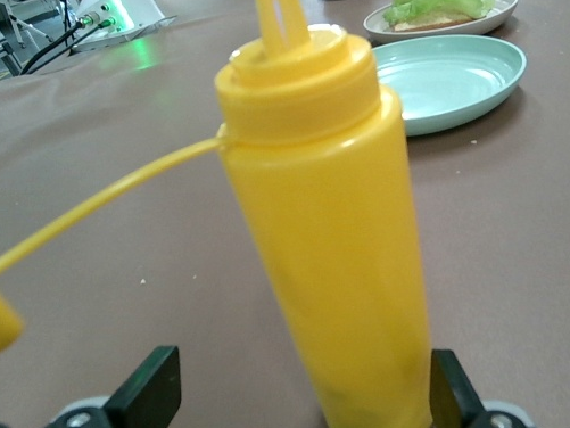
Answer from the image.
The up/down move of the end effector in its own frame that lines it up with the plate at (447,77) is 146 mm up.
For pointing at the yellow bottle at (314,148), the required shift in the wrist image is up.
From the hand's current position, the plate at (447,77) is to the right.
In the left-right direction, the yellow bottle at (314,148) is displaced from the claw by 5 mm to the right.
The yellow bottle at (314,148) has a depth from the camera of 92 mm.
